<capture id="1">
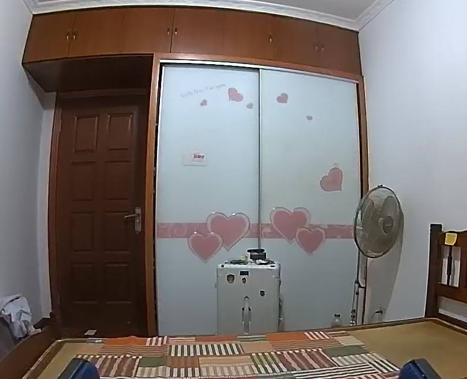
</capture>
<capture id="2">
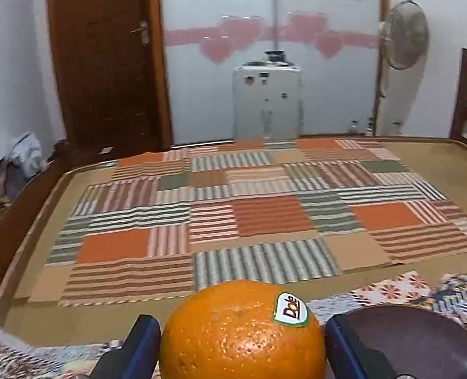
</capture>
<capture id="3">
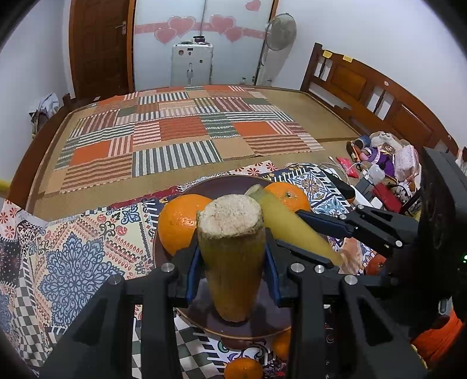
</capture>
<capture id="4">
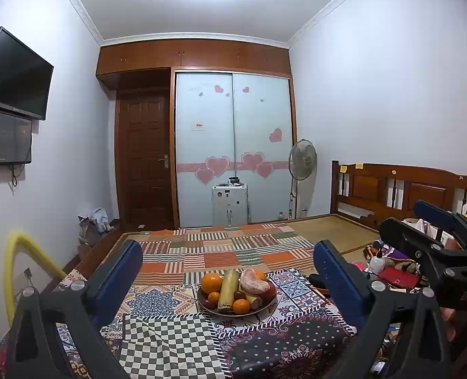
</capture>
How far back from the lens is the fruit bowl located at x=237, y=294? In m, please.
0.43 meters
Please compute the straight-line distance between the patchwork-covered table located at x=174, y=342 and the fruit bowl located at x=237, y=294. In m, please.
0.18 meters
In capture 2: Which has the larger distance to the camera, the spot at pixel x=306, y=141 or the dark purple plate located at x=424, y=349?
the spot at pixel x=306, y=141
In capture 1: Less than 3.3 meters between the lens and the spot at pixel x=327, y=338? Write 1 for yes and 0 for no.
1
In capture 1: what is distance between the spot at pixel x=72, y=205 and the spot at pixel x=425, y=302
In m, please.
2.72 meters
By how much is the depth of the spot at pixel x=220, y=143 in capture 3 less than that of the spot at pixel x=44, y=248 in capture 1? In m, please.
2.08 meters
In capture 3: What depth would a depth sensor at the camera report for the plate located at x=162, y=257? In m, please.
0.16 meters
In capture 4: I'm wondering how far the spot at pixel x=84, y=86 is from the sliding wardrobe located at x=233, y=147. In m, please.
1.95 meters
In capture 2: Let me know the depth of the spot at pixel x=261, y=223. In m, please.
0.77 meters
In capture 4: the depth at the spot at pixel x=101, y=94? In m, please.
2.20 meters
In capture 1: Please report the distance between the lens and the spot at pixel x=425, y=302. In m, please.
1.79 meters
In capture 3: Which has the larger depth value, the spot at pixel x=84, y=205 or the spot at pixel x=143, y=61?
the spot at pixel x=143, y=61
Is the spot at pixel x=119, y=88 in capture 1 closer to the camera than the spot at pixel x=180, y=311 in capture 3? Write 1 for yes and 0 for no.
0
